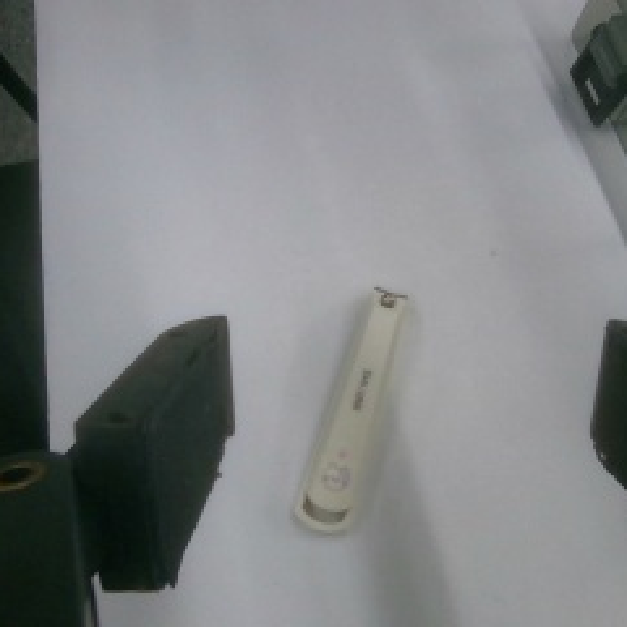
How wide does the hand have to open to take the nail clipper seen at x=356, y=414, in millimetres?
The real-world width of the nail clipper seen at x=356, y=414 is close to 13 millimetres.
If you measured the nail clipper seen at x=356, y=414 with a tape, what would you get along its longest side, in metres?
At full length, the nail clipper seen at x=356, y=414 measures close to 0.069 metres.
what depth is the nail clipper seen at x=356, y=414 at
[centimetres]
The depth of the nail clipper seen at x=356, y=414 is 15.7 centimetres.
